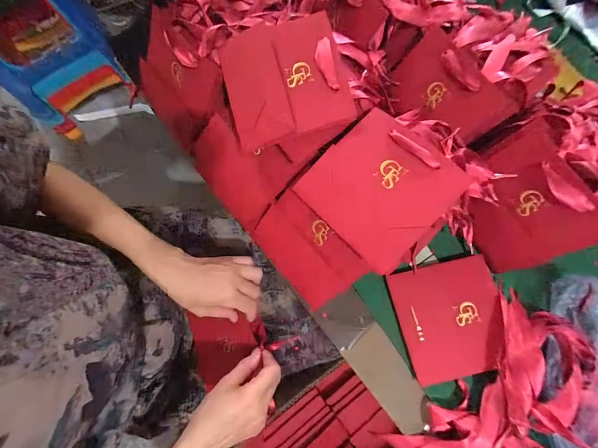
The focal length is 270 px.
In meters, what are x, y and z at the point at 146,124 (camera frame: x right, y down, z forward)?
(-0.570, -0.374, 1.005)

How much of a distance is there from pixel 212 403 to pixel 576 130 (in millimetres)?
522

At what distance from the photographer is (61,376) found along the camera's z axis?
0.240 metres

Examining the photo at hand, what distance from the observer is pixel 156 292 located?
0.417 meters

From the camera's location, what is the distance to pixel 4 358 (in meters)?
0.195

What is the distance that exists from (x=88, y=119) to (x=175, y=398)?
0.996m

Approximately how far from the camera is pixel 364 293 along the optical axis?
372 mm

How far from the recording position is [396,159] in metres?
0.303

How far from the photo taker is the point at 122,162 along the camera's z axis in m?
0.955

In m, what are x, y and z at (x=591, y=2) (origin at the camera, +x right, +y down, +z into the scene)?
(0.499, -0.378, 0.455)

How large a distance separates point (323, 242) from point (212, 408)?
232 mm

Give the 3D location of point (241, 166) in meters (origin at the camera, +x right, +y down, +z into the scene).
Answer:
(-0.079, -0.080, 0.372)

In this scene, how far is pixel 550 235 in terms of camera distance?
0.322 meters

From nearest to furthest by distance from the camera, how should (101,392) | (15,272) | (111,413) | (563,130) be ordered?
(15,272) → (101,392) → (563,130) → (111,413)

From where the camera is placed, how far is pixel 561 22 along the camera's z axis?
469mm

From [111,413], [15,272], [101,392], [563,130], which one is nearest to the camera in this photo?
[15,272]

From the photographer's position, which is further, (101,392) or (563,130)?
(563,130)

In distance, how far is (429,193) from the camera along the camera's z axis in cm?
29.3

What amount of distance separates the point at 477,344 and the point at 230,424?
12.38 inches

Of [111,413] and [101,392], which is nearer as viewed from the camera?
[101,392]

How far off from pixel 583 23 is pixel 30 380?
88.1 centimetres

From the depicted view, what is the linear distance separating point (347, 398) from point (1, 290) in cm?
59.0

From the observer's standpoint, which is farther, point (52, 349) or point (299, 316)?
point (299, 316)
